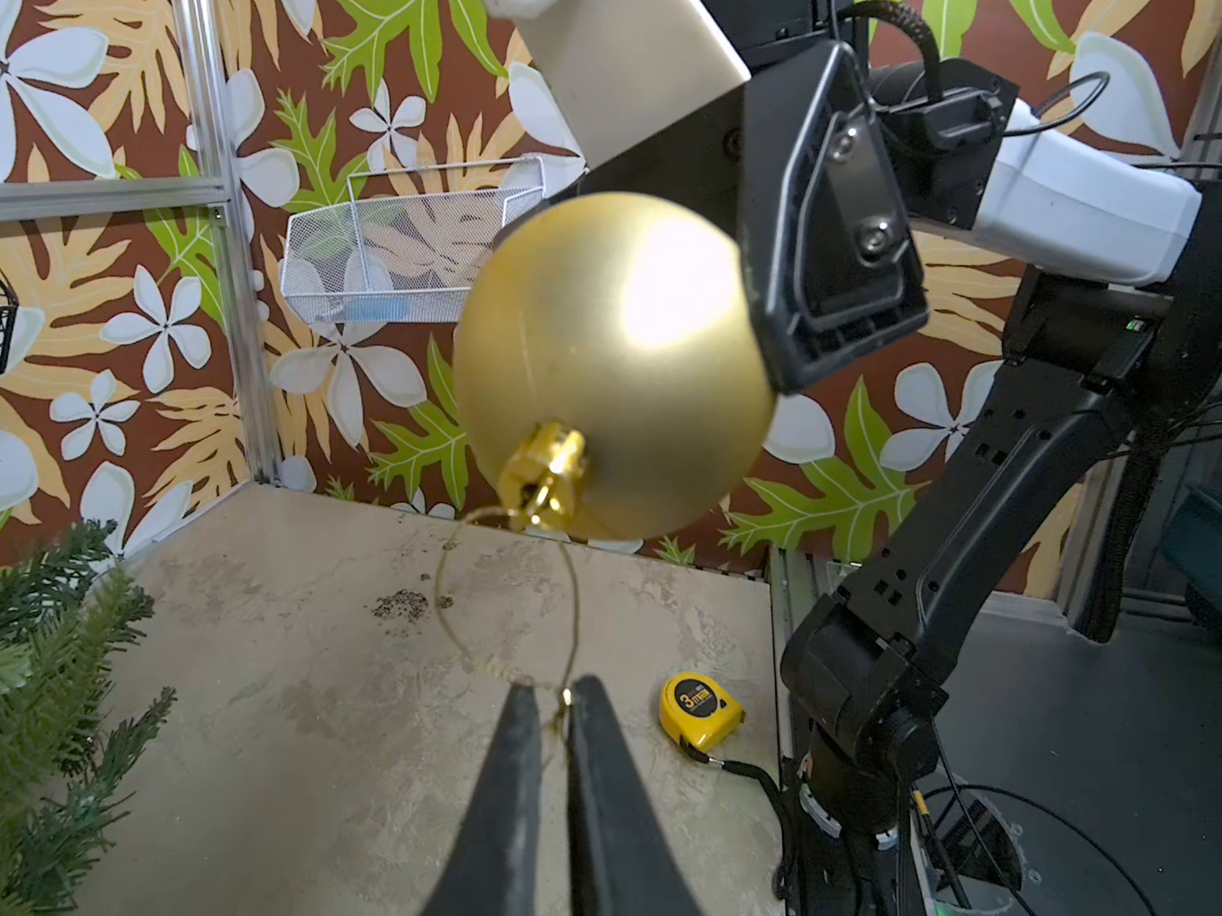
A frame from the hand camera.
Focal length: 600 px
Give me the range from the camera to the yellow tape measure seen at (696, 707). Roughly is fine. ~484 mm
the gold ornament seen at (615, 363), width
Roughly is fine. ~46 mm
